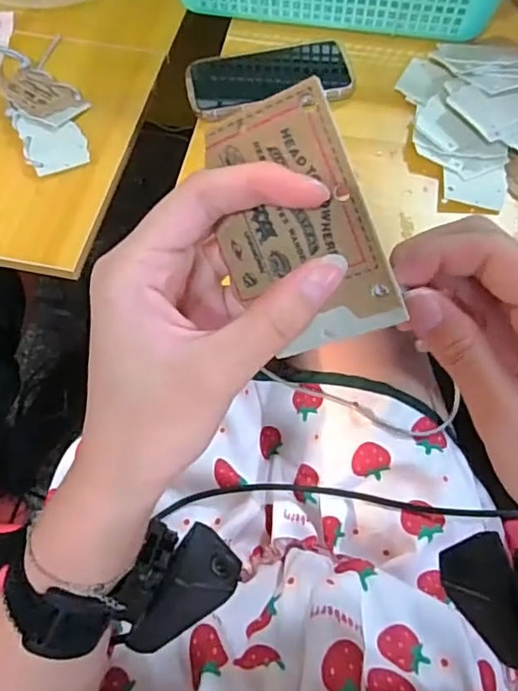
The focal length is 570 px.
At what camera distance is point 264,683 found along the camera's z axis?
300 mm

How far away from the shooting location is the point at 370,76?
0.55m

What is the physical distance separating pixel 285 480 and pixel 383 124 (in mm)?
340

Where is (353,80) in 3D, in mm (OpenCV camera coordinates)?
(94, -263, 542)

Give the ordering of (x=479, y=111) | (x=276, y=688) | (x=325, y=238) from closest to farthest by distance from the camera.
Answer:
(x=325, y=238)
(x=276, y=688)
(x=479, y=111)

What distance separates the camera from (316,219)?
0.615ft

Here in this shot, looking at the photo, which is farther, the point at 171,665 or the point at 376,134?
the point at 376,134

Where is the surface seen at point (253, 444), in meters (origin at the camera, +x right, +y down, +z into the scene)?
(-0.004, 0.086, 0.499)

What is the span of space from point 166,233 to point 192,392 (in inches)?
2.06

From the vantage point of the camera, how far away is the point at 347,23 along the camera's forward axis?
0.57 m

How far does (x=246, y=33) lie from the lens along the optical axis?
22.98 inches

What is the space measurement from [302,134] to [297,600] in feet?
0.91

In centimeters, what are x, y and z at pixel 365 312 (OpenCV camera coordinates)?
(3.7, -1.2, 19.6)

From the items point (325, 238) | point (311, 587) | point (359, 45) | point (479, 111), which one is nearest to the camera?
point (325, 238)

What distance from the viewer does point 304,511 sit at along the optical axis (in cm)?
46.4

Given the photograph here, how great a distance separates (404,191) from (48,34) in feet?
1.49

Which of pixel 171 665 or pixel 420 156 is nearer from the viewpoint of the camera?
pixel 171 665

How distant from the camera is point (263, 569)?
0.41 meters

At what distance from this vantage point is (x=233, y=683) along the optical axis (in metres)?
0.30

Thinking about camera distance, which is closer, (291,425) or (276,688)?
(276,688)

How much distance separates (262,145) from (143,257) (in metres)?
0.05

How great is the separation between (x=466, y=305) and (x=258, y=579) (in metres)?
0.26

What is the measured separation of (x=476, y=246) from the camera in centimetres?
19.4
